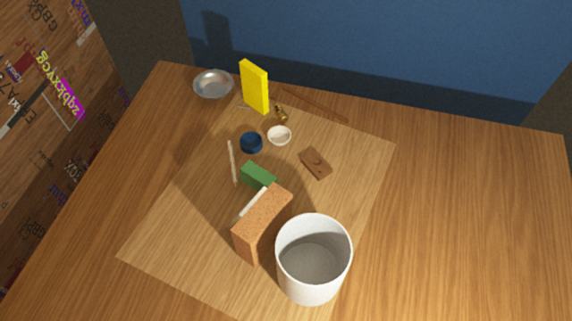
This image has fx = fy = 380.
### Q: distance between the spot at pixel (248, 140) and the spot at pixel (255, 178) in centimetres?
15.0 cm

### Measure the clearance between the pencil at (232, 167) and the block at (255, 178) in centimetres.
0.9 cm

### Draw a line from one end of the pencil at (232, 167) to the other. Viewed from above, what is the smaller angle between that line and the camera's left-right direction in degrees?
78 degrees

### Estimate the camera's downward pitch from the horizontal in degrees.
56 degrees

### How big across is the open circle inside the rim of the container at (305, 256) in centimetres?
12.8 cm

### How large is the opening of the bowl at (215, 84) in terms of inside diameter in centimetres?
10.7 cm

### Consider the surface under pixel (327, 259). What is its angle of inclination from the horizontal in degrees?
0 degrees

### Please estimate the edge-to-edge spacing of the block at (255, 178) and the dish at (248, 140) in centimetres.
4.9 cm

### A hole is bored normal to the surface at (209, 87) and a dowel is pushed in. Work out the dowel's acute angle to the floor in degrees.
89 degrees

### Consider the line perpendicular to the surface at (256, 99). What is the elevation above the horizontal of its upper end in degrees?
0 degrees

